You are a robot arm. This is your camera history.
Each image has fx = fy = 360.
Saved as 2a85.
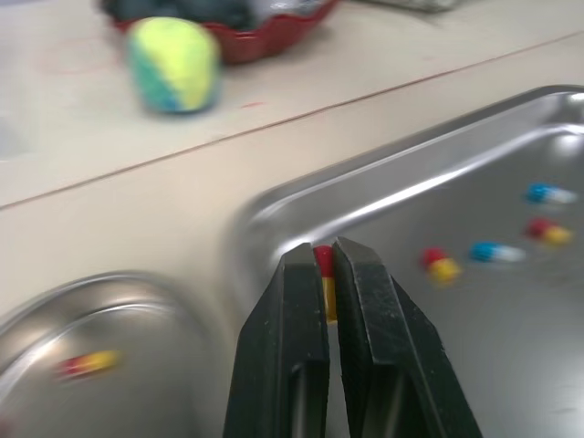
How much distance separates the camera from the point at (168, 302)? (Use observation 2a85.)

16.7 cm

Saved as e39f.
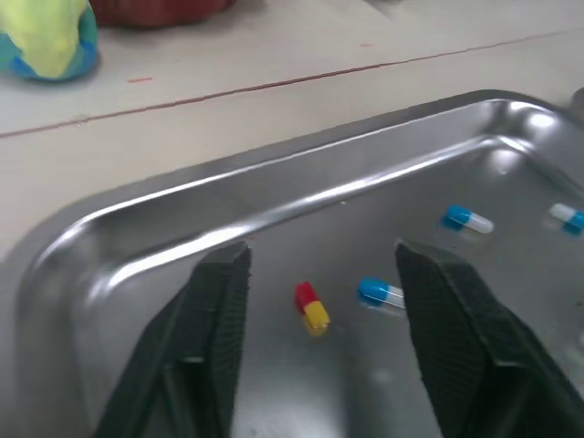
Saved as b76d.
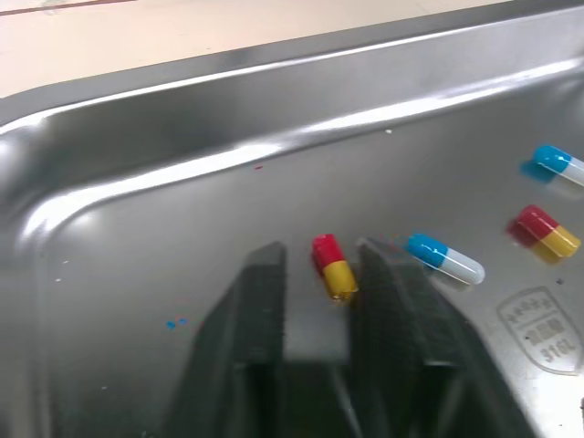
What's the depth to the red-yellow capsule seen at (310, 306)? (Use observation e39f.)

14.2 cm

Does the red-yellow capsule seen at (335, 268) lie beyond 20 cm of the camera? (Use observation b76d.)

no

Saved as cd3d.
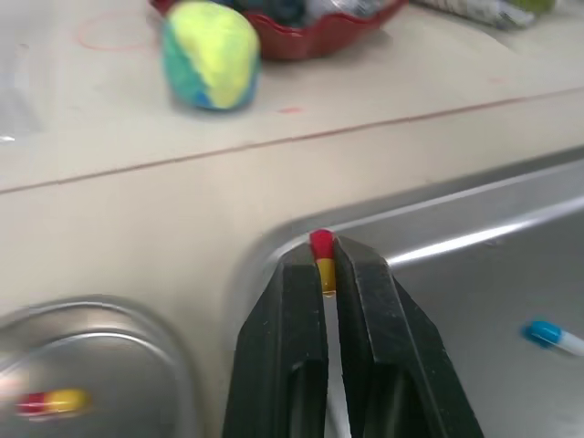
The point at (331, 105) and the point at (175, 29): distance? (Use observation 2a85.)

12.8 cm

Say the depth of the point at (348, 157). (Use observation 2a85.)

24.6 cm

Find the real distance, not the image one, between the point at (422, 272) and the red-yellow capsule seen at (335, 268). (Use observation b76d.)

2.7 cm

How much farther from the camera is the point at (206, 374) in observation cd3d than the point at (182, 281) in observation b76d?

3.6 cm

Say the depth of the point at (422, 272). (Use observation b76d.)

8.2 cm

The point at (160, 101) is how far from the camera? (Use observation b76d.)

11.1 cm

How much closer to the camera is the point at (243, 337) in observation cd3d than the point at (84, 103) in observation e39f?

14.7 cm

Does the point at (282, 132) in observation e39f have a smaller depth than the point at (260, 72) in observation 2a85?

yes

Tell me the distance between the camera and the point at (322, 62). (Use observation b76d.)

12.4 cm

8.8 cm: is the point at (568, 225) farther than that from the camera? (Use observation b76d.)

yes

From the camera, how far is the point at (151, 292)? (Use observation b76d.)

9.7 cm

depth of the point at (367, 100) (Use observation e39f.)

24.7 cm

